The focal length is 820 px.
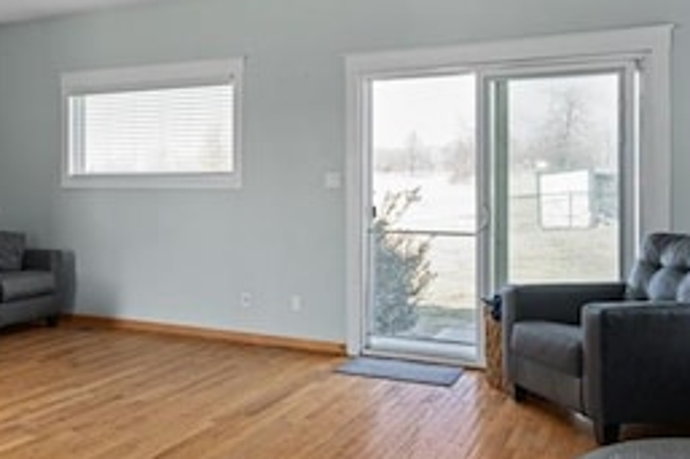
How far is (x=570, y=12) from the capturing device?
5.27 meters

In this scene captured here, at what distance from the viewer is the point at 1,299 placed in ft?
19.5

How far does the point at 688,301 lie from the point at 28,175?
5.28 m

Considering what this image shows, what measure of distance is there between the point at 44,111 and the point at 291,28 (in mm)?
2488

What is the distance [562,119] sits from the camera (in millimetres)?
5387

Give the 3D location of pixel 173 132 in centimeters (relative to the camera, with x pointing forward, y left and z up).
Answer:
(650, 142, 79)

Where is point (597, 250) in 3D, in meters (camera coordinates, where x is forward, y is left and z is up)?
(5.35, -1.48, -0.11)

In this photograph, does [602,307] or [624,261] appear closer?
[602,307]

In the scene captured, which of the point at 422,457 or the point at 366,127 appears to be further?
the point at 366,127

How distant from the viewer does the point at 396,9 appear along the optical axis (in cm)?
568

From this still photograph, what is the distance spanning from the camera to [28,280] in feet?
20.3

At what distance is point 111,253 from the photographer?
22.0ft

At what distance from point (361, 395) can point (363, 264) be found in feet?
4.00

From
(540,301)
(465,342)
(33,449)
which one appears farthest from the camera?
(465,342)

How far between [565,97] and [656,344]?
6.11 feet

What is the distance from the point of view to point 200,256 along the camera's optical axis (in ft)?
21.0

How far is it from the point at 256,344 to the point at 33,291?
1.84 metres

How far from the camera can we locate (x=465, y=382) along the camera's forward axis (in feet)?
17.2

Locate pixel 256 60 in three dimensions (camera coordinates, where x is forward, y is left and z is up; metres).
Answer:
(6.10, 0.69, 1.29)

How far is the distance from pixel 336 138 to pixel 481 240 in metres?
1.22

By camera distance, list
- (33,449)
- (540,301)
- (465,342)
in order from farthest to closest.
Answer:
(465,342)
(540,301)
(33,449)

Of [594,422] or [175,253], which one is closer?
[594,422]

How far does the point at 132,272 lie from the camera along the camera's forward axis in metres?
6.63
